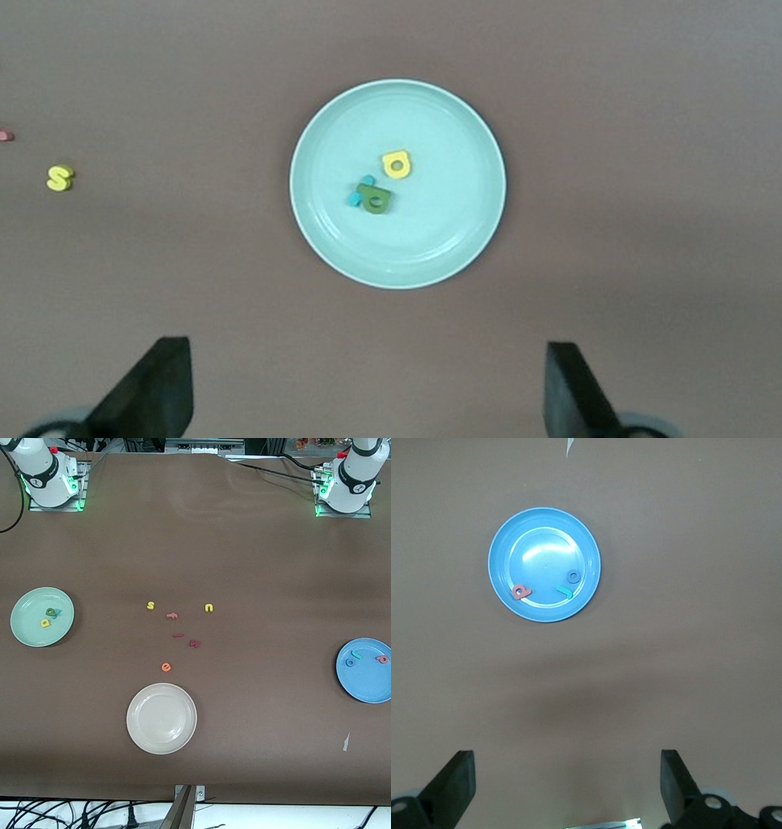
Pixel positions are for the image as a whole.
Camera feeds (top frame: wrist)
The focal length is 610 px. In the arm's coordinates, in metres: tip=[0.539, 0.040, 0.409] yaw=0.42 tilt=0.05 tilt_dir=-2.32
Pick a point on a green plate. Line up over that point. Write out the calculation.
Green plate: at (442, 217)
Where the gripper would land: (419, 139)
Gap right in the picture ≈ 0.020 m
Gap up in the picture ≈ -0.077 m
Picture right, in the arm's axes = (cos(yaw), sin(yaw)) = (cos(0.42), sin(0.42)) = (0.913, 0.408)
Picture up, in the arm's axes = (-sin(yaw), cos(yaw)) = (-0.408, 0.913)
Move = gap right * picture right + gap up * picture up = 0.020 * (0.913, 0.408) + (-0.077) * (-0.408, 0.913) = (0.050, -0.062) m
New position = tip + move = (0.539, 0.040) + (0.050, -0.062) = (0.589, -0.022) m
Distance to move = sqrt(0.050^2 + (-0.062)^2) = 0.080 m
Lined up to begin with (within 0.02 m)? 0.080 >= 0.02, so no
